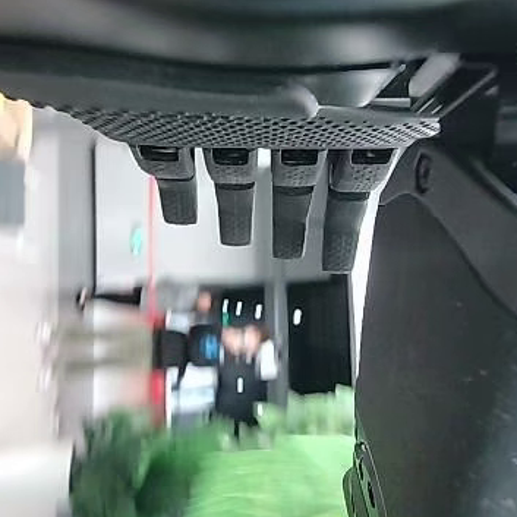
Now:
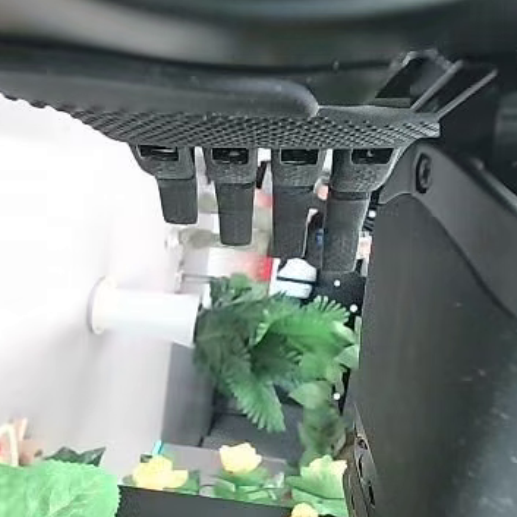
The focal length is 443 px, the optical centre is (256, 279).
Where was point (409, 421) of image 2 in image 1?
on the gripper
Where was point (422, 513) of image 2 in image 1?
on the gripper
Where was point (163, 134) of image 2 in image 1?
on the gripper
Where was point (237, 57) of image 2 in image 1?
on the gripper
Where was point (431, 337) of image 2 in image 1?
on the gripper
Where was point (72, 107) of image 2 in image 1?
on the gripper
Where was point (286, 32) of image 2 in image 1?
on the gripper
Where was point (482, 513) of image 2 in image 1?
on the gripper
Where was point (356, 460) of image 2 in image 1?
on the gripper
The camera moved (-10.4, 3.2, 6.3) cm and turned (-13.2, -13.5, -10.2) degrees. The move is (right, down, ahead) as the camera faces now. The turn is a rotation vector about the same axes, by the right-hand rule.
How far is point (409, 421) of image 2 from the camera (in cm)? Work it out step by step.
In image 1: it moves with the camera, so can't triangulate
Depth by eye ≈ 7.7 cm
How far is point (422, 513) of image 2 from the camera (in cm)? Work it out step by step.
In image 1: it moves with the camera, so can't triangulate
Depth by eye ≈ 7.8 cm
